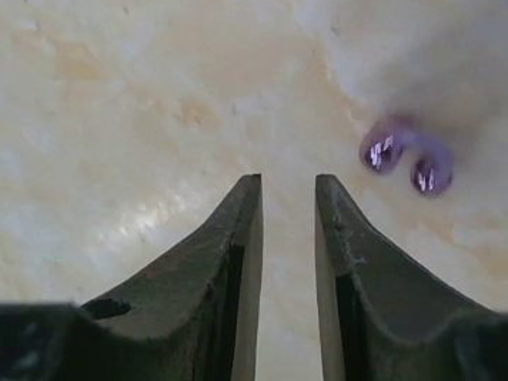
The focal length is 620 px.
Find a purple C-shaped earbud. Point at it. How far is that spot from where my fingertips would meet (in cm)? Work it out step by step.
Where the fingertips would meet: at (289, 185), depth ≈ 14.9 cm
Purple C-shaped earbud: at (395, 134), depth ≈ 18.9 cm
Forward = object depth - fingertip depth = 18.9 - 14.9 = 4.0 cm
Right of the fingertips ≈ 3.1 cm
Down from the fingertips ≈ -1.0 cm
Straight-line distance = √(forward² + right² + down²) = √(4.0² + 3.1² + (-1.0)²) = 5.2 cm
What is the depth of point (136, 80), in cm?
21.4
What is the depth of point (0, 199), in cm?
26.9
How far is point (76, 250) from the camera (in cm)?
26.7
